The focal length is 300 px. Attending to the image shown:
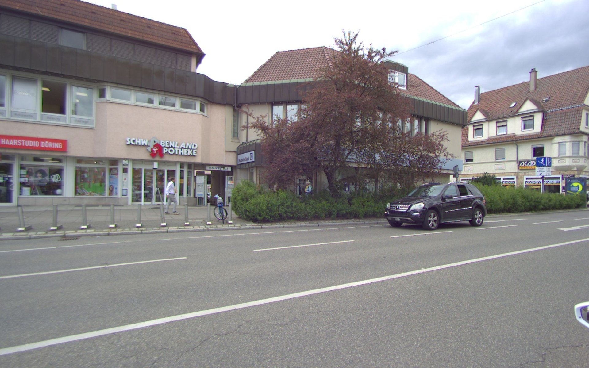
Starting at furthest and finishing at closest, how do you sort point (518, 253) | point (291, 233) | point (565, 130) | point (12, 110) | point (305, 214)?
point (565, 130) → point (12, 110) → point (305, 214) → point (291, 233) → point (518, 253)

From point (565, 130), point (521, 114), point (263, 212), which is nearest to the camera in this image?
point (263, 212)

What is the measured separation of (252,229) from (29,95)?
15029 mm

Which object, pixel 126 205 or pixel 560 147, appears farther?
pixel 560 147

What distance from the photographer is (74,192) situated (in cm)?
1749

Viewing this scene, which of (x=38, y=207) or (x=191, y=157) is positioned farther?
(x=191, y=157)

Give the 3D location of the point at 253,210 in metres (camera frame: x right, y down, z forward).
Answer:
(-1.75, 0.96, 12.25)

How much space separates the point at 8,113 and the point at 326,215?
55.7 feet

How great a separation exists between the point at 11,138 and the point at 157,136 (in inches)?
265

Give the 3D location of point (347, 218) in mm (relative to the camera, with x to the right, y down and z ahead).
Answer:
(2292, 1426, 13758)

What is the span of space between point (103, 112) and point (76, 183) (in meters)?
4.55

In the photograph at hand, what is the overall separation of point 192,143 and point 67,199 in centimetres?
748

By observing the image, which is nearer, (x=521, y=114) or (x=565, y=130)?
(x=565, y=130)

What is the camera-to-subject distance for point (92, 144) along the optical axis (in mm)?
17157

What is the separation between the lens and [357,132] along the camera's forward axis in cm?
1660

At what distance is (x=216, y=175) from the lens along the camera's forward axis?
86.8ft

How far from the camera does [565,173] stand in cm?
3182

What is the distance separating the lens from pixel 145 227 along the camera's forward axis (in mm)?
10363

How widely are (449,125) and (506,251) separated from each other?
2203 cm

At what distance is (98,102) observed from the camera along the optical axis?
17.1 meters

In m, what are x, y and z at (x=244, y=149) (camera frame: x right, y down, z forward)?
(-3.43, -2.29, 19.78)

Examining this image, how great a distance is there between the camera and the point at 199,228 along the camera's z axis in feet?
36.0

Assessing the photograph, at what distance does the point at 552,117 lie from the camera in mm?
33337
